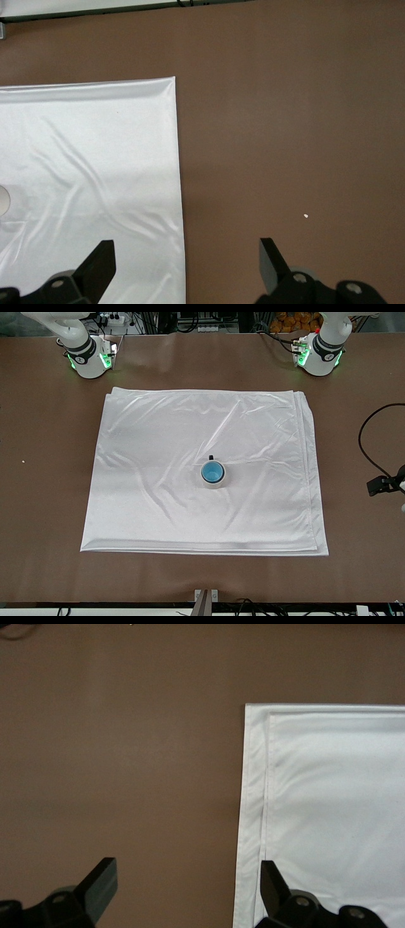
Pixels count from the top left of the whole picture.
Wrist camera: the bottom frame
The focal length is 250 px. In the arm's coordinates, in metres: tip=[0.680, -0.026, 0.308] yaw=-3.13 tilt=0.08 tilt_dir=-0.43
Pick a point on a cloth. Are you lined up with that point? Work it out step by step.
Cloth: at (328, 807)
Where the gripper would land: (210, 802)
Error right in the picture ≈ 0.220 m
Error up in the picture ≈ -0.014 m
Picture right, in the arm's axes = (cos(yaw), sin(yaw)) = (cos(-3.13), sin(-3.13)) = (-1.000, -0.012)
Picture up, in the arm's axes = (-sin(yaw), cos(yaw)) = (0.012, -1.000)
Move = error right × picture right + error up × picture up = 0.220 × (-1.000, -0.012) + (-0.014) × (0.012, -1.000) = (-0.220, 0.011) m
New position = tip + move = (0.680, -0.026) + (-0.220, 0.011) = (0.460, -0.015) m
Length of the move = √((-0.220)² + 0.011²) = 0.220 m
Lined up (within 0.02 m)? 0.220 ≥ 0.02, so no
